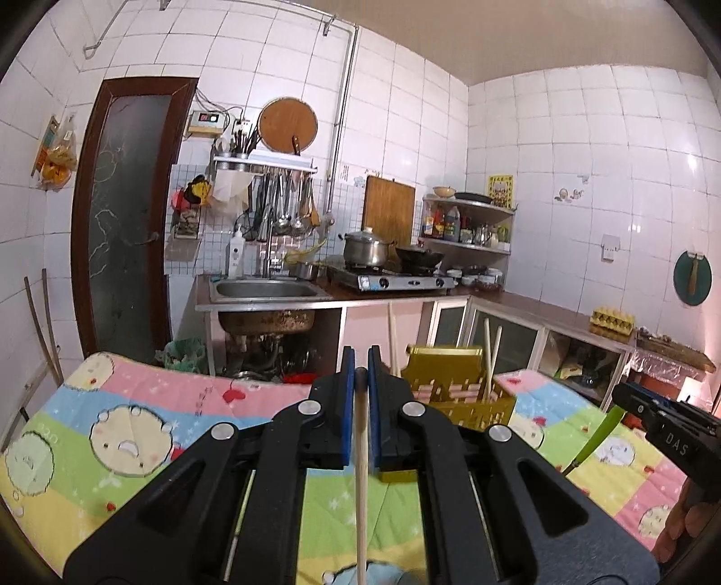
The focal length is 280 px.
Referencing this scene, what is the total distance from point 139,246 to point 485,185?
2586 millimetres

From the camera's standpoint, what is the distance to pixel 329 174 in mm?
1618

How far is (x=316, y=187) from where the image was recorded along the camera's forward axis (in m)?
1.60

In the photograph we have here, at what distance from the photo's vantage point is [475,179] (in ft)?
7.35

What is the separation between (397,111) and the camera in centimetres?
178.8

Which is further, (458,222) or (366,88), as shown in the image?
(458,222)

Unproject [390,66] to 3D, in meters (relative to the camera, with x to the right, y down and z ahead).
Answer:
(0.238, -1.716, 1.659)

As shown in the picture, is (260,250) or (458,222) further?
(458,222)

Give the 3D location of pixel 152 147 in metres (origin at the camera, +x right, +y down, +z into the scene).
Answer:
(-1.121, -0.752, 1.046)

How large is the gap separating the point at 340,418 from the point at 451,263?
2374 millimetres

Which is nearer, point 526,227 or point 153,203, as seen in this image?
point 153,203

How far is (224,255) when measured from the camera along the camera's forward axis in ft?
4.62

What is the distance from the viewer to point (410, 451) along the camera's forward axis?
64 millimetres

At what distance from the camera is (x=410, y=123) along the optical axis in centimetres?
187.4

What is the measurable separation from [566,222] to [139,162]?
2.74 m

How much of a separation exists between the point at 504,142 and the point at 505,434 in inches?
100.84

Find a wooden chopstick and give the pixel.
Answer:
(361, 473)

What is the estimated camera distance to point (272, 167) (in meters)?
1.38
